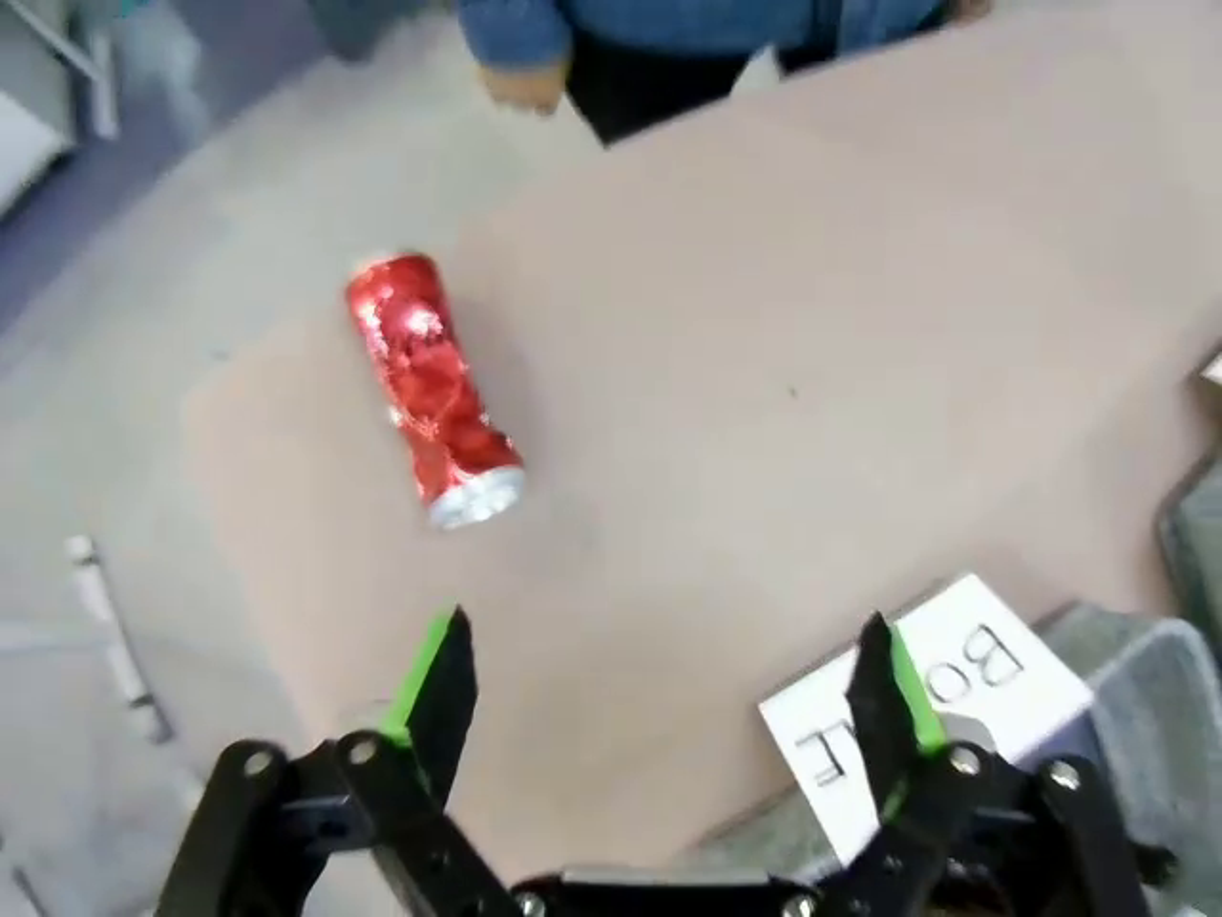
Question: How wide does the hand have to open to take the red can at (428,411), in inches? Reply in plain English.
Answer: The breadth of the red can at (428,411) is about 1.6 inches.

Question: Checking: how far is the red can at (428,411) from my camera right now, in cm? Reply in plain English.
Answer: The depth of the red can at (428,411) is 30.5 centimeters.

